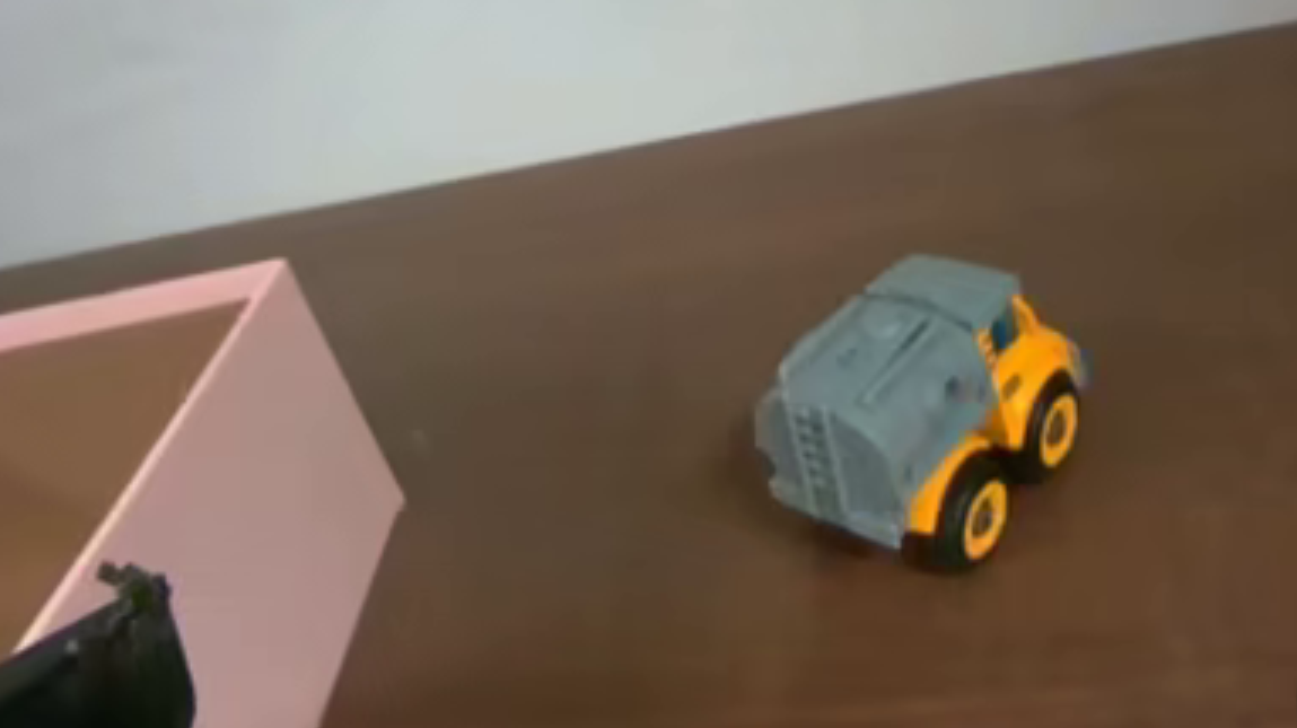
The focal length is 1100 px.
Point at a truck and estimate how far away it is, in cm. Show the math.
Location: (919, 408)
Edges: (834, 523), (1017, 292)
Size in the image = √((1017 - 834)² + (523 - 292)²) = 295 px
Actual size ≈ 8.3 cm
Depth = focal length × actual size / size in the image = 1100 × 8.3 / 295 = 30.9 cm
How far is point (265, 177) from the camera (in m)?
0.662
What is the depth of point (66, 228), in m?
0.683
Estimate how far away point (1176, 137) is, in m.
0.499
